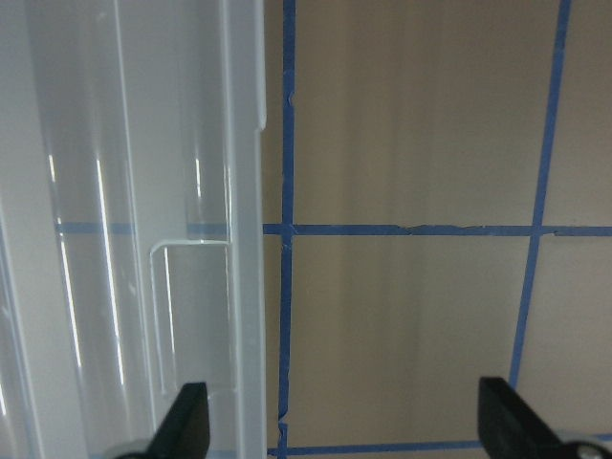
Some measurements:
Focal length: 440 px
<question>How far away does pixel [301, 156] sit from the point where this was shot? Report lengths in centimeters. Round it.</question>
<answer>39 centimeters</answer>
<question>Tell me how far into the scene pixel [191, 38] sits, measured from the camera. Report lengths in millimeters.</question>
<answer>361 millimeters</answer>
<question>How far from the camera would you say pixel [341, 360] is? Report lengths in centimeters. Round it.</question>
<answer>44 centimeters</answer>
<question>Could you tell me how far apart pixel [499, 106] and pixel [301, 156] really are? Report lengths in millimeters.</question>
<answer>181 millimeters</answer>
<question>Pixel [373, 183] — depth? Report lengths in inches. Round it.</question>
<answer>16 inches</answer>
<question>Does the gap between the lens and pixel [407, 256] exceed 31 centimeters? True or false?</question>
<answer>True</answer>
